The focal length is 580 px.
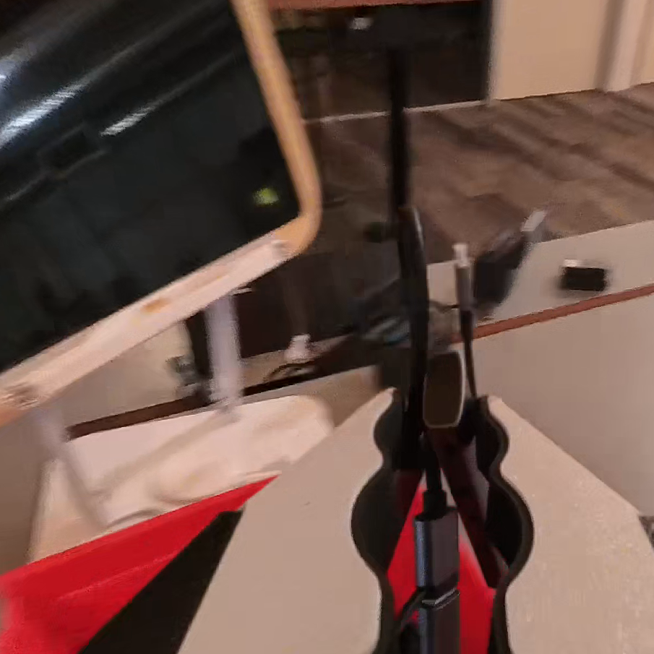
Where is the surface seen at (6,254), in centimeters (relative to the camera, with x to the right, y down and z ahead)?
(-15.1, -2.8, 34.0)

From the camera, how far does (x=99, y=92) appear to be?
379 mm

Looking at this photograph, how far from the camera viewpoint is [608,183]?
2.970m

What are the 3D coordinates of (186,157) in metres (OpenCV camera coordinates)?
(-0.078, -0.096, 0.415)

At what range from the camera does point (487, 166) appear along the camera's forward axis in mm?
3256

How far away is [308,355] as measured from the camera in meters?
0.633

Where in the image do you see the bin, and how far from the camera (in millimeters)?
(86,583), 317 millimeters

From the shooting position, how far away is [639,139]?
3.492m

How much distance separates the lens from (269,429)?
1.723ft

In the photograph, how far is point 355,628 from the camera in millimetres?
69

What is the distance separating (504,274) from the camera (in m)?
0.662
